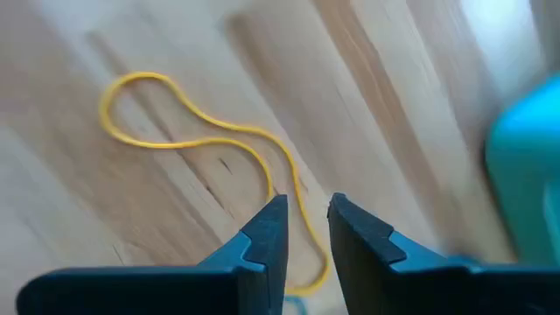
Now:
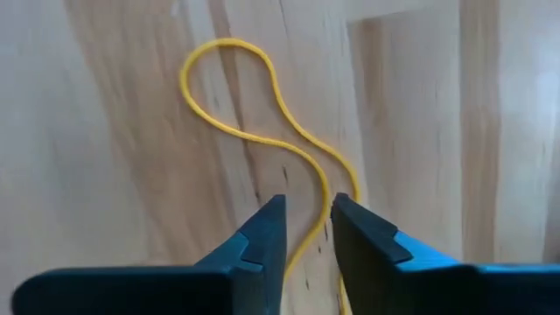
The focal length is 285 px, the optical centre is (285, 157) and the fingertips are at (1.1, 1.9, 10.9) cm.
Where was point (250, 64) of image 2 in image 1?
[155, 88]
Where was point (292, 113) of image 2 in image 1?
[207, 113]
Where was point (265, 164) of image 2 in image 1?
[203, 161]
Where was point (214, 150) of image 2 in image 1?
[156, 166]
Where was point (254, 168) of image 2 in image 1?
[195, 168]
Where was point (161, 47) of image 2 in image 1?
[77, 103]
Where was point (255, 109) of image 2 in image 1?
[176, 121]
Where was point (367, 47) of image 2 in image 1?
[243, 38]
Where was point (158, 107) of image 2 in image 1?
[96, 150]
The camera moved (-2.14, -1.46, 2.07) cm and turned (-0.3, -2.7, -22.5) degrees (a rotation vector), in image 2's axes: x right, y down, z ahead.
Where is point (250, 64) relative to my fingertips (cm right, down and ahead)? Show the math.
Same point in image 1: (155, 88)
Lens distortion: small
Without the rotation = (155, 88) rotated by (0.3, 2.7, 22.5) degrees = (206, 46)
Parallax in x = 206 - 250 = -44 px
Pixels from centre = 206 - 285 = -79 px
Depth = (focal length * move right - pixels from centre * move ahead) / parallax = (285 * (-2.14) - (-79) * 2.07) / (-44) = (-609.9 - (-163.53)) / (-44) = -446.37 / (-44) = 10.1 cm
Right of the camera = (x - centre x) * depth / focal length = (250 - 285) * 10.1 / 285 = -1.2 cm
Down from the camera = (y - centre y) * depth / focal length = (64 - 157) * 10.1 / 285 = -3.3 cm
Offset = (right, down, depth) - fingertips = (-1.2, -3.3, 10.1) - (1.1, 1.9, 10.9) = (-2.3, -5.2, -0.8) cm
If I closed now, would that point be between the fingertips? no
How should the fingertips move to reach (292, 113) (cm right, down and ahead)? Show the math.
Same point in image 1: (207, 113)
Lens distortion: small
Without the rotation = (207, 113) rotated by (0.3, 2.7, 22.5) degrees = (244, 88)
Parallax in x = 244 - 292 = -48 px
Pixels from centre = 244 - 285 = -41 px
Depth = (focal length * move right - pixels from centre * move ahead) / parallax = (285 * (-2.14) - (-41) * 2.07) / (-48) = (-609.9 - (-84.87)) / (-48) = -525.03 / (-48) = 10.9 cm
Right of the camera = (x - centre x) * depth / focal length = (292 - 285) * 10.9 / 285 = 0.3 cm
Down from the camera = (y - centre y) * depth / focal length = (113 - 157) * 10.9 / 285 = -1.7 cm
Offset = (right, down, depth) - fingertips = (0.3, -1.7, 10.9) - (1.1, 1.9, 10.9) = (-0.8, -3.6, 0.0) cm
If I closed now, would that point be between the fingertips? no
